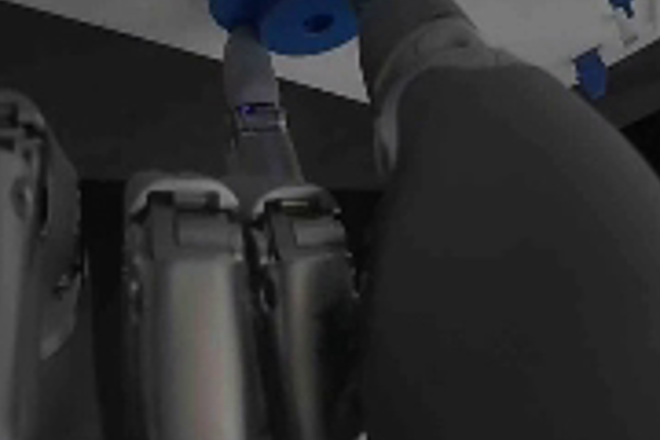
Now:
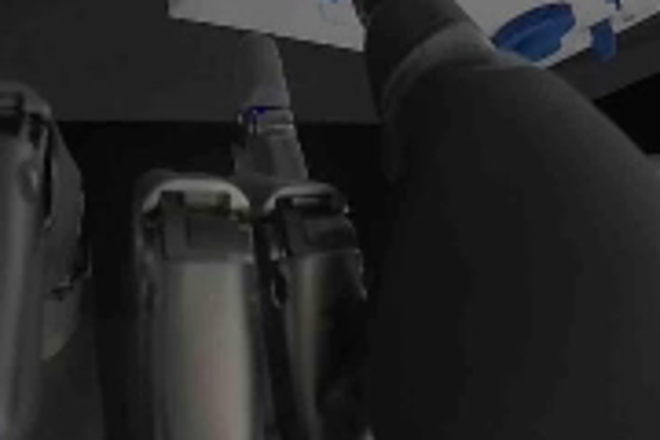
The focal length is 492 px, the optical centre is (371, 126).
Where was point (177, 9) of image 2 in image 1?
out of view
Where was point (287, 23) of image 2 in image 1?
[133, 12]
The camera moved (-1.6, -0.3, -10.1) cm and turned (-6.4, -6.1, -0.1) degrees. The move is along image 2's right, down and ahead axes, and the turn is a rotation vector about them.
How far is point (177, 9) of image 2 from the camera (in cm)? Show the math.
Match in image 1: out of view, so can't triangulate
Estimated depth ≈ 20.2 cm
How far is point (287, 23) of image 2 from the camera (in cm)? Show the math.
Match in image 1: (133, 12)
Lens distortion: too large to triangulate
Estimated depth ≈ 24.3 cm
